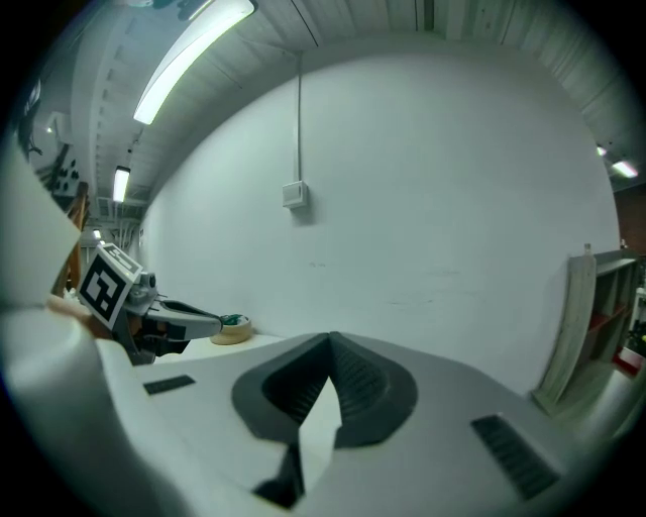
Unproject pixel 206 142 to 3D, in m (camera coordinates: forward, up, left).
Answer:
(0.906, 0.963, 1.008)

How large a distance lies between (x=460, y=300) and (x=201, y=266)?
4.453 feet

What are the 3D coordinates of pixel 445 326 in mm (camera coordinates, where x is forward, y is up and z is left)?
(399, -229, -393)

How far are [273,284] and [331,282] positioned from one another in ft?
0.87

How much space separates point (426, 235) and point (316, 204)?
39.3 cm

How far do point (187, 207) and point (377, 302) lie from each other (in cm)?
150.6

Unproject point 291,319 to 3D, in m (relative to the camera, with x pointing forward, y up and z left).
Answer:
(0.602, -0.262, 0.145)

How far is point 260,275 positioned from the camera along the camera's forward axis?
0.66m

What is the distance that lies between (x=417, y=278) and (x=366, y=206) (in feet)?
0.93

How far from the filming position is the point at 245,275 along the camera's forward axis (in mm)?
691

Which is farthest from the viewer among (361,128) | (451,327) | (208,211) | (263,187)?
(208,211)

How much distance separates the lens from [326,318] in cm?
54.6

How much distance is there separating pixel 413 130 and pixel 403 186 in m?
0.24

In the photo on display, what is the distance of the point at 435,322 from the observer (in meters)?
0.41

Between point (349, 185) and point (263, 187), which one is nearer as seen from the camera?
point (349, 185)

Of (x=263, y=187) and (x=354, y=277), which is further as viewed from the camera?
(x=263, y=187)

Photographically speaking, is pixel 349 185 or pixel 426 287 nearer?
pixel 426 287

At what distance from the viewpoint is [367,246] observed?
490mm

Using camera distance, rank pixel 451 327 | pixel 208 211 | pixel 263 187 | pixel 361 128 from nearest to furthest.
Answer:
pixel 451 327, pixel 361 128, pixel 263 187, pixel 208 211

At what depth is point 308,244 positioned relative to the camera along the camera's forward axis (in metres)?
0.57

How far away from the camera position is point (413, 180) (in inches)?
16.90

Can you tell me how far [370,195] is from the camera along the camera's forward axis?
480 mm

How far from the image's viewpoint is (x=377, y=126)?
0.46 metres
